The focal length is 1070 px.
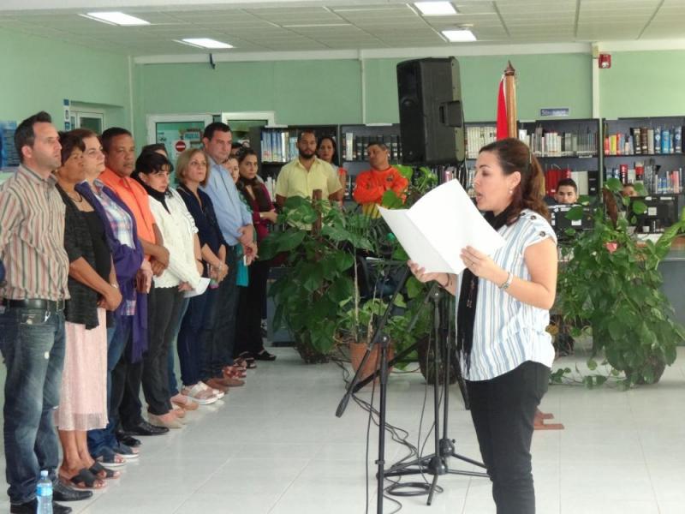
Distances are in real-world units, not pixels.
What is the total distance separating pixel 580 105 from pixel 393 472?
354 inches

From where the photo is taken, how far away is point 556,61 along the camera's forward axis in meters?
12.9

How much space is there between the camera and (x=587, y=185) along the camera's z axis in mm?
12531

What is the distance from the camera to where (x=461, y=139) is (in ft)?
20.4

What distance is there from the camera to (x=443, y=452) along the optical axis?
16.3 ft

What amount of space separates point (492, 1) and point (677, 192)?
4.38 metres

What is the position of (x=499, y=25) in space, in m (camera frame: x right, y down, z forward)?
(1.60, -2.36, 10.96)

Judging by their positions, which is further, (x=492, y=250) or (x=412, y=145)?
(x=412, y=145)

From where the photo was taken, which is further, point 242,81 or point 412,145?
point 242,81

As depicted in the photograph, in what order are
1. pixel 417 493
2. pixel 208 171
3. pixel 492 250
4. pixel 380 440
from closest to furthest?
pixel 492 250 → pixel 380 440 → pixel 417 493 → pixel 208 171

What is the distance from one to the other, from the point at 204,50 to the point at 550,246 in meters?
10.6

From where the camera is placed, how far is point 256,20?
10328 millimetres

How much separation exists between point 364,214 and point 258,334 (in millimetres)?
1531

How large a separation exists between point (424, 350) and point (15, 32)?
5.91 metres

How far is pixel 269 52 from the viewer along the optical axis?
43.7ft

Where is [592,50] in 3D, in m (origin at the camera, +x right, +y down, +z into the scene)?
(2.96, -2.45, 12.74)

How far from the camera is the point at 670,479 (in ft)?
15.7

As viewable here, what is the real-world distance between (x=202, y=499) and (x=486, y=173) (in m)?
2.21

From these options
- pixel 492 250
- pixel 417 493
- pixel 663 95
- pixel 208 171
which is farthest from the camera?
pixel 663 95

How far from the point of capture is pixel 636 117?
1253 centimetres

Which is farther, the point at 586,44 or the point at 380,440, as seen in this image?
the point at 586,44

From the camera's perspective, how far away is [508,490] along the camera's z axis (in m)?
3.03

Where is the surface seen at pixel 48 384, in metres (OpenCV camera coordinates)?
(-1.16, 0.50, 4.24)
